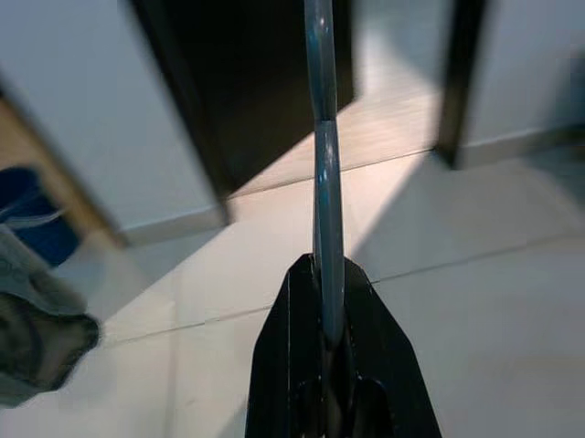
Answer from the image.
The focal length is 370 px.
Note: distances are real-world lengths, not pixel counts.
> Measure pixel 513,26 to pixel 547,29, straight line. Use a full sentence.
The real-world distance between pixel 513,26 and pixel 547,29 is approximately 8.4 cm.
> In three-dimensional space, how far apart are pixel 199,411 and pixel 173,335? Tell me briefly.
Between pixel 199,411 and pixel 173,335, the distance is 22.0 cm.
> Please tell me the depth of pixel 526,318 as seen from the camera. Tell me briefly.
The image puts pixel 526,318 at a depth of 82.6 cm.
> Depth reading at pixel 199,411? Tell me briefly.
From the lens, pixel 199,411 is about 84.1 cm away.
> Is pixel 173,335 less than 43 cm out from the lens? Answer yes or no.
no
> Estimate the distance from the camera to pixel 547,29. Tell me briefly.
From the lens, pixel 547,29 is about 87.8 cm away.
